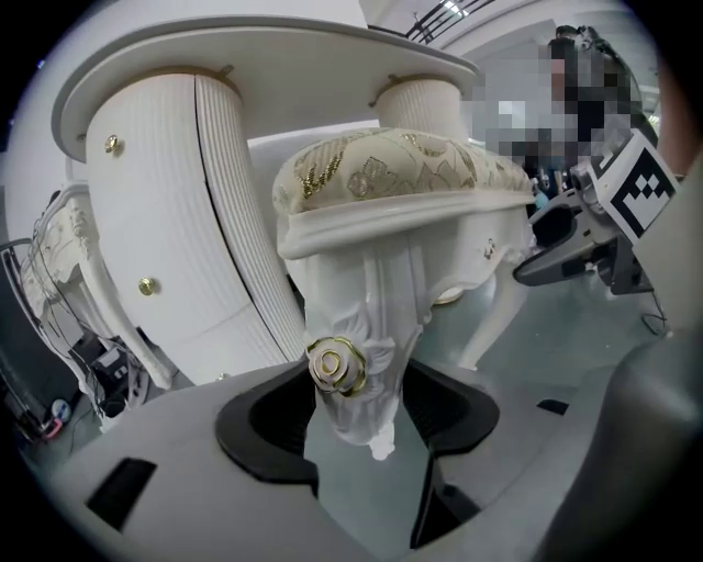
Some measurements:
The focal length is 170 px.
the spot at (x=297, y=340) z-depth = 39 centimeters.
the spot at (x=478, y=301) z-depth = 53 centimeters.
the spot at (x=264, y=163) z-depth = 55 centimeters.
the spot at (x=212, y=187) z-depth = 20 centimeters.
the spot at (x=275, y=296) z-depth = 34 centimeters.
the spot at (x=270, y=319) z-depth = 33 centimeters.
